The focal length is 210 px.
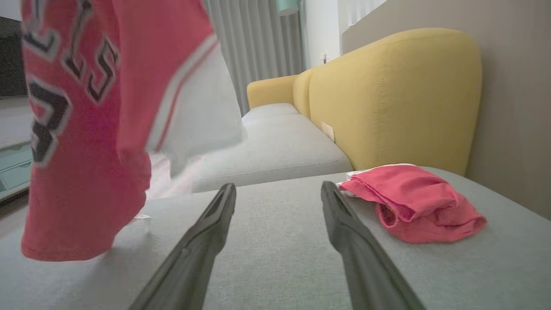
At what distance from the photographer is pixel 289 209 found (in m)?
0.356

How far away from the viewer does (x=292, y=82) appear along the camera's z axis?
271.6cm

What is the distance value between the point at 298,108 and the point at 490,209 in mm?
1905

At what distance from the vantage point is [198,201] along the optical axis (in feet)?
1.451

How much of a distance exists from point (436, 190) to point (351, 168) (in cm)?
42.3

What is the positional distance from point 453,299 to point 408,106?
482mm

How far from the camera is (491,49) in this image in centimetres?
49.1

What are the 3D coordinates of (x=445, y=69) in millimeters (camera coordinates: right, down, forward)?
(417, -252, 503)

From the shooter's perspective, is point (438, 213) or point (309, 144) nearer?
point (438, 213)

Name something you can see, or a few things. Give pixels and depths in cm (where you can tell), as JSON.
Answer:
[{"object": "yellow sofa", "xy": [388, 94], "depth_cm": 54.0}, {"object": "garment", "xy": [86, 128]}]

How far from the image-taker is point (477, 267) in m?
0.217

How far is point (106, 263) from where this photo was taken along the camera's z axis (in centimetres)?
29.4

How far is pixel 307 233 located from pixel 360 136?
0.466 metres

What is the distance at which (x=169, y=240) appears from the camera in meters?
0.321

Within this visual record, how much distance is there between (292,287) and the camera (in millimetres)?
224

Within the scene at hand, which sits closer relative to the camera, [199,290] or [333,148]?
[199,290]

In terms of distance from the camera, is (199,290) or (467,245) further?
(467,245)

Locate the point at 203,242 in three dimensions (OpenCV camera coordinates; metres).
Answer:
(-0.025, 0.024, 0.073)
